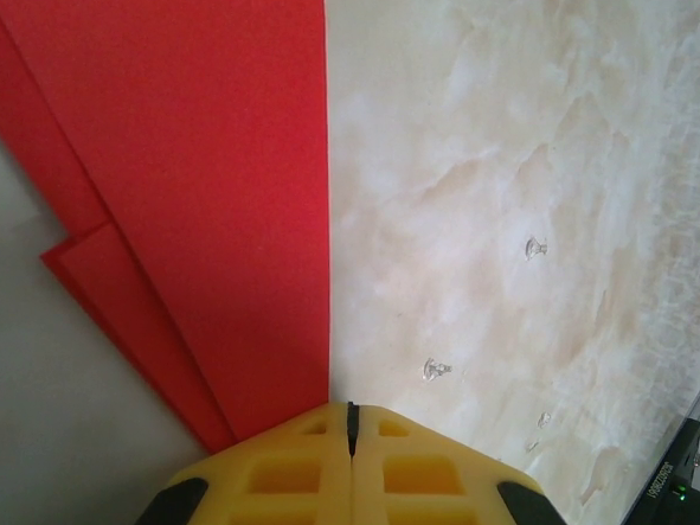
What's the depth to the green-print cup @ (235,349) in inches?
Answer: I'd need a view that shows the green-print cup, and this one doesn't.
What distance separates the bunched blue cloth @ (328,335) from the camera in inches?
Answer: This image doesn't seem to have a bunched blue cloth in it.
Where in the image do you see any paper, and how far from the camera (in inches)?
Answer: (191,151), 2.5 inches
